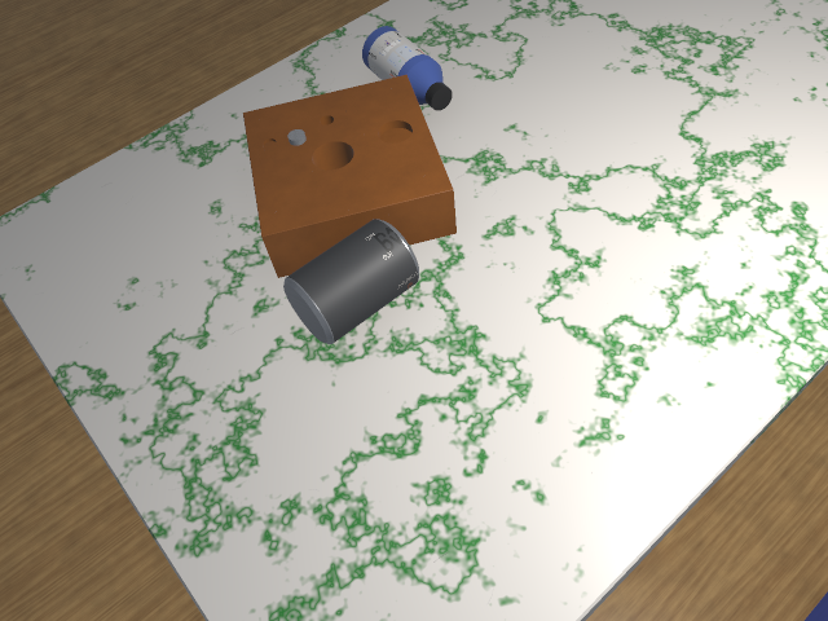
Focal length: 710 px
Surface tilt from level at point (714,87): 0 deg
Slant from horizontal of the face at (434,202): 90 deg
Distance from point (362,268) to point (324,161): 7.4 in
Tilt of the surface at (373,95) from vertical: 90 deg
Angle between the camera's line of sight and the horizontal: 53 deg
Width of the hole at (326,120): 0.6 in
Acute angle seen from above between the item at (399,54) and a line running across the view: 57 deg
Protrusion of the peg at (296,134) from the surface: 0.3 in
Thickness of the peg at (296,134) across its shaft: 0.7 in
